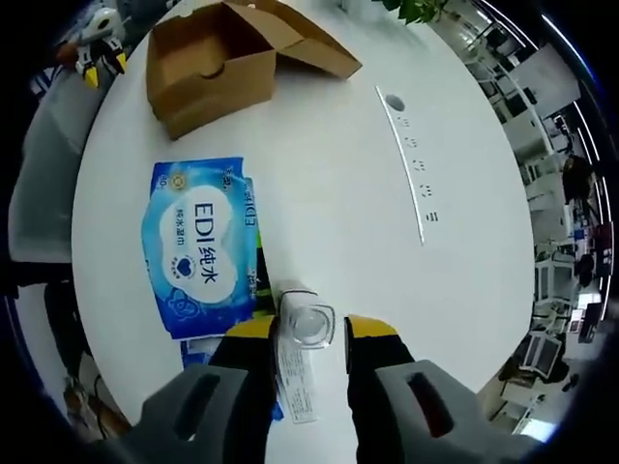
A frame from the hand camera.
(1) Give the depth of pixel (x=307, y=183) relative to the camera.
Solution: About 24.0 cm from the camera.
(2) Give the depth of pixel (x=163, y=101) relative to the camera.
Solution: About 14.4 cm from the camera.
(3) Give the depth of pixel (x=165, y=309) relative to the camera.
Solution: About 15.0 cm from the camera.
(4) Give the depth of pixel (x=428, y=105) relative to the camera.
Solution: About 31.6 cm from the camera.
(5) Give the depth of pixel (x=166, y=184) relative to the camera.
Solution: About 15.6 cm from the camera.
(6) Give the depth of pixel (x=187, y=173) relative to the camera.
Solution: About 16.6 cm from the camera.
(7) i need the depth for pixel (x=317, y=207)
Solution: About 23.8 cm from the camera.
(8) Give me the direct distance from pixel (x=165, y=309) to pixel (x=317, y=207).
Solution: 20.2 cm or so.
